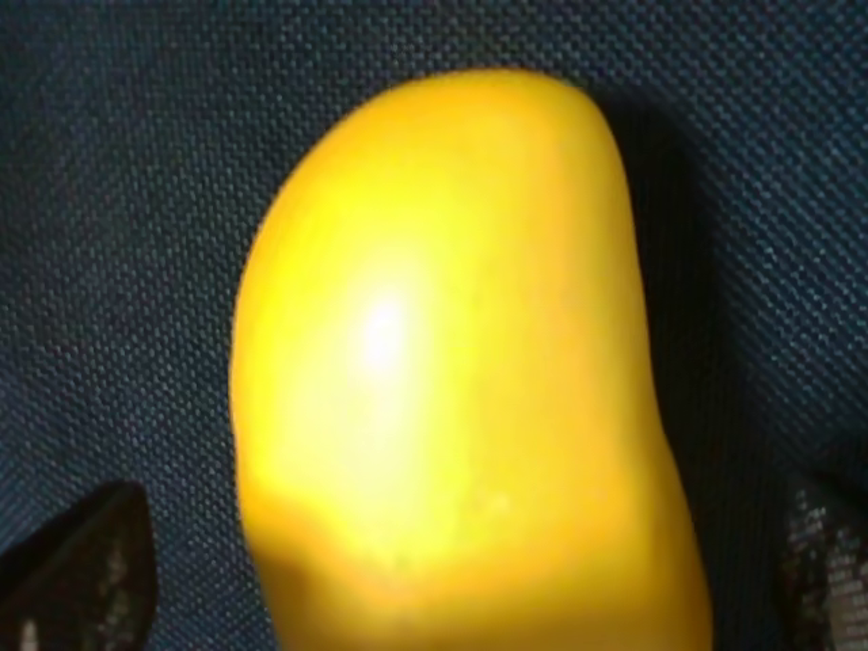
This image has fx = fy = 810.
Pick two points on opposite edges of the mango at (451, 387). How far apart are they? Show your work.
Physical span ≈ 5.6 cm
Endpoints: (234, 430), (649, 348)
Span in the image = √((649 − 234)² + (430 − 348)²) = 423 px
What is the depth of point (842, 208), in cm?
13.5
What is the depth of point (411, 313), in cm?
9.7
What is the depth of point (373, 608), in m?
0.099
